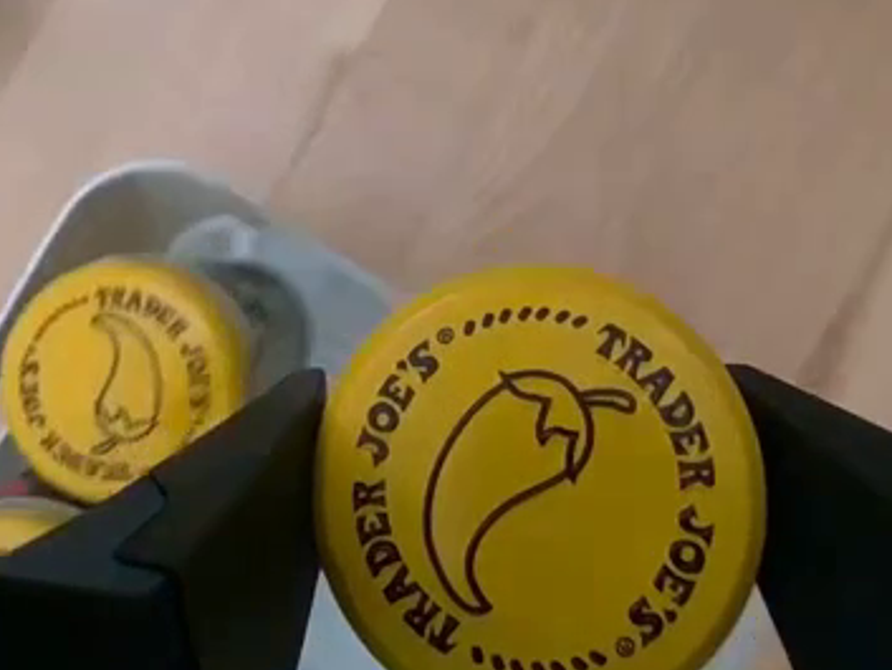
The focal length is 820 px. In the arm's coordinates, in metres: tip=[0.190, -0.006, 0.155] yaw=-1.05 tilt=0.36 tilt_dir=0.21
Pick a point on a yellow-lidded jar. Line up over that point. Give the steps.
Yellow-lidded jar: pixel (539, 491)
Going straight down, the gripper lands at: (514, 415)
Error right in the image: about -0.002 m
Error up in the image: about -0.002 m
Image right, in the arm's axes = (cos(yaw), sin(yaw)) = (cos(-1.05), sin(-1.05)) = (0.498, -0.867)
Image up, in the arm's axes = (-sin(yaw), cos(yaw)) = (0.867, 0.498)
Move = error right * image right + error up * image up = -0.002 * (0.498, -0.867) + (-0.002) * (0.867, 0.498) = (-0.003, 0.001) m
Target = tip + move = (0.190, -0.006) + (-0.003, 0.001) = (0.187, -0.005) m
Length of the move = sqrt((-0.003)^2 + 0.001^2) = 0.003 m
Lined up to begin with (within 0.02 m)? 0.003 < 0.02, so yes
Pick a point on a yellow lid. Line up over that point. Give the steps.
Yellow lid: pixel (380, 565)
Going straight down, the gripper lands at: (514, 415)
Error right in the image: about -0.018 m
Error up in the image: about -0.010 m
Image right, in the arm's axes = (cos(yaw), sin(yaw)) = (cos(-1.05), sin(-1.05)) = (0.498, -0.867)
Image up, in the arm's axes = (-sin(yaw), cos(yaw)) = (0.867, 0.498)
Move = error right * image right + error up * image up = -0.018 * (0.498, -0.867) + (-0.010) * (0.867, 0.498) = (-0.018, 0.011) m
Target = tip + move = (0.190, -0.006) + (-0.018, 0.011) = (0.172, 0.005) m
Length of the move = sqrt((-0.018)^2 + 0.011^2) = 0.021 m
Lined up to begin with (within 0.02 m)? 0.021 >= 0.02, so no
